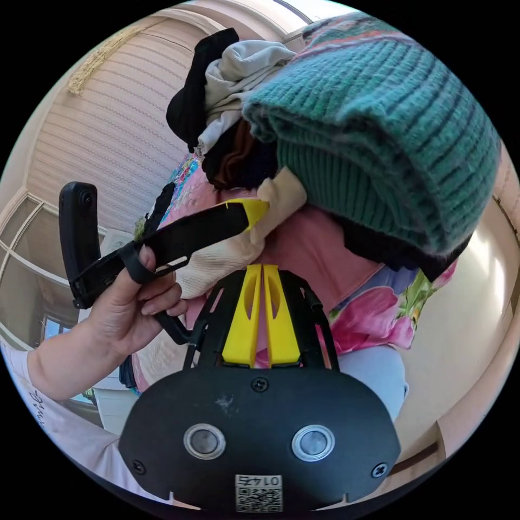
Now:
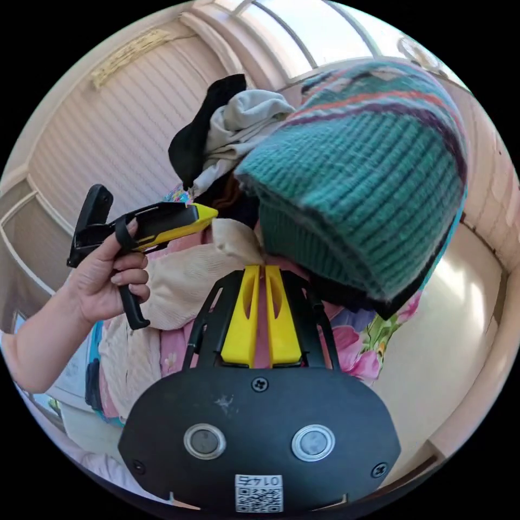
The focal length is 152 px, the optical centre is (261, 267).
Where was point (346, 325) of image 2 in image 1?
[385, 286]
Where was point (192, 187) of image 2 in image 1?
[198, 145]
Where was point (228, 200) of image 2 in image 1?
[240, 152]
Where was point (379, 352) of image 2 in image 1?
[414, 319]
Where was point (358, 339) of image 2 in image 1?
[396, 302]
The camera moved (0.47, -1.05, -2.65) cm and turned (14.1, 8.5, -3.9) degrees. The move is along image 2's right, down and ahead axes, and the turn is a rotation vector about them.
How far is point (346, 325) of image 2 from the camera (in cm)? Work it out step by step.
In image 1: (385, 286)
Lens distortion: too large to triangulate
Estimated depth ≈ 17.3 cm
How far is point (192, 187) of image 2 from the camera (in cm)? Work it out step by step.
In image 1: (198, 145)
Lens distortion: too large to triangulate
Estimated depth ≈ 27.1 cm
